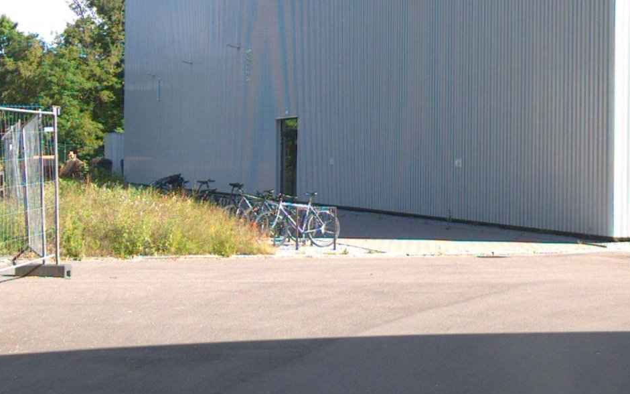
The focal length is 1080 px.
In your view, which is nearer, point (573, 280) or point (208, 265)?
point (573, 280)

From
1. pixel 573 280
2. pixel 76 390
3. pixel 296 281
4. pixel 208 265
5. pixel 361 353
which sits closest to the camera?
pixel 76 390

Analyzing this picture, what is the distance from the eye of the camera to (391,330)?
9691 mm

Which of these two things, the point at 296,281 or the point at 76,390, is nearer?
the point at 76,390

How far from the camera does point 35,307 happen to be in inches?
422

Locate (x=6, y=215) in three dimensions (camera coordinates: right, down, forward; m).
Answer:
(-5.82, 0.34, 20.10)

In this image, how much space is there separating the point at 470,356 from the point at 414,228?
17.1 meters

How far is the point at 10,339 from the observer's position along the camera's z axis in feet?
29.3

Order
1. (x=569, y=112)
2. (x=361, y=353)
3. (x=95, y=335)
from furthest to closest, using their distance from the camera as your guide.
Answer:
1. (x=569, y=112)
2. (x=95, y=335)
3. (x=361, y=353)

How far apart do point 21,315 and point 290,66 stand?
2925cm

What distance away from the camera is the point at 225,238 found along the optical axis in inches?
716

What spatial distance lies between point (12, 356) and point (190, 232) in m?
9.75

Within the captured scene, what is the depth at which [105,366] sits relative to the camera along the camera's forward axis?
7954mm

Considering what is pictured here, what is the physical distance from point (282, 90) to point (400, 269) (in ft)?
80.8

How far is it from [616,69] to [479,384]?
1519 centimetres

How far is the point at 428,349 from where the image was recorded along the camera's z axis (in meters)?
8.89

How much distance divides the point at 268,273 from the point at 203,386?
7.44 meters

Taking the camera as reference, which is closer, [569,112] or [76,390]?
[76,390]

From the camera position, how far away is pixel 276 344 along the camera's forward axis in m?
8.82

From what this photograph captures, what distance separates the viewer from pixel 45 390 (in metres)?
7.10

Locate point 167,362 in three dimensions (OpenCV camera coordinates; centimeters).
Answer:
(-110, 117, 802)

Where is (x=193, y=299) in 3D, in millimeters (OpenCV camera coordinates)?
(-1279, 1033, 11353)

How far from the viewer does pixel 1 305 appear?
10.9 metres
